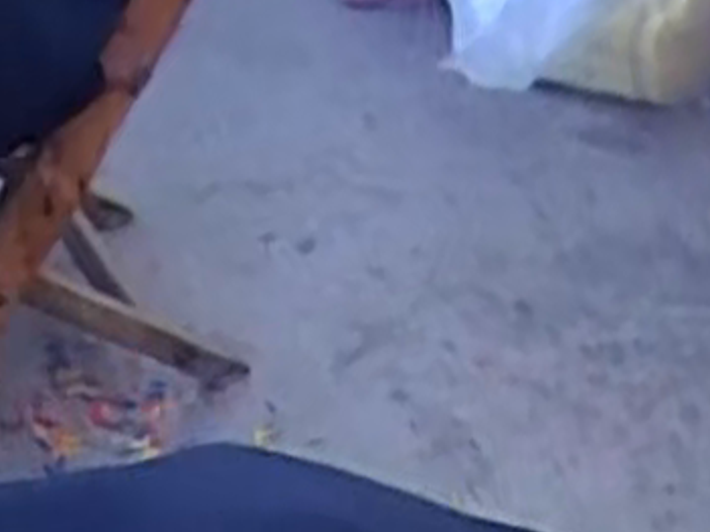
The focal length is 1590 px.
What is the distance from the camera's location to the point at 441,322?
53.60 inches

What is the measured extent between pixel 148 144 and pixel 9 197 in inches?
17.09

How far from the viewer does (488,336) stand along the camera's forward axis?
4.449 feet

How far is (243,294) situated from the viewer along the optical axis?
4.509 feet

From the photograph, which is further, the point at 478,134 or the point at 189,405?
the point at 478,134

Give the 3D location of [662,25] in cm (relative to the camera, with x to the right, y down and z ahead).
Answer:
(29.1, -22.8, 151.4)

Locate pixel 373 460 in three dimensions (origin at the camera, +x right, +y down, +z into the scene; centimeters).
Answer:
(1.4, 15.2, 125.5)

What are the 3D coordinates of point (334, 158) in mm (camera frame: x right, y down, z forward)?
(-19, -102, 1509)

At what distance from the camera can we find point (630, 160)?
1.539 meters

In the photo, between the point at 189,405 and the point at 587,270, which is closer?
the point at 189,405

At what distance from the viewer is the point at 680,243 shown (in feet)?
4.753

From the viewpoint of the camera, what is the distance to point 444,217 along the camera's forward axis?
1.443 metres

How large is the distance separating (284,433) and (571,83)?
473 millimetres

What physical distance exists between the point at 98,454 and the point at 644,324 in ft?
1.564

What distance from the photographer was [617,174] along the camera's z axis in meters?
1.507

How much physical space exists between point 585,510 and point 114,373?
0.393 metres

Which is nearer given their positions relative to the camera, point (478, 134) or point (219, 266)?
point (219, 266)

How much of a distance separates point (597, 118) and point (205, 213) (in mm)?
407

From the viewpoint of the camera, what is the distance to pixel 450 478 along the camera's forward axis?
1.236 meters

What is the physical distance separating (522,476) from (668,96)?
0.508 m

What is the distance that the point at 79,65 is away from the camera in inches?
42.48
